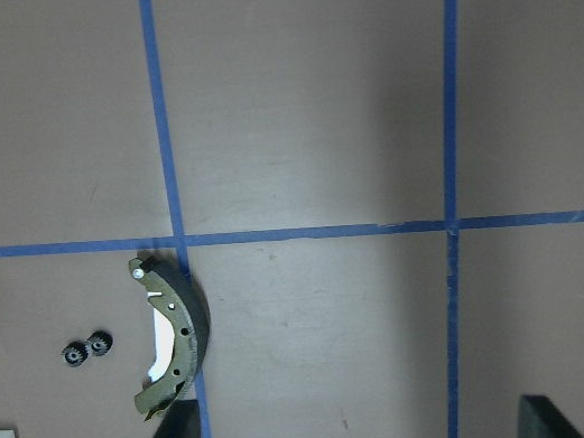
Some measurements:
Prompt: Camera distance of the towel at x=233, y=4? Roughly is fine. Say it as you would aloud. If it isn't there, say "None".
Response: None

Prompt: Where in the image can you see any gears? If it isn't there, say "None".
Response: x=101, y=342

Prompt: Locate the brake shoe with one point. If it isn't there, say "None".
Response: x=174, y=332

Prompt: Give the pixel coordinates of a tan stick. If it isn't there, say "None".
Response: None

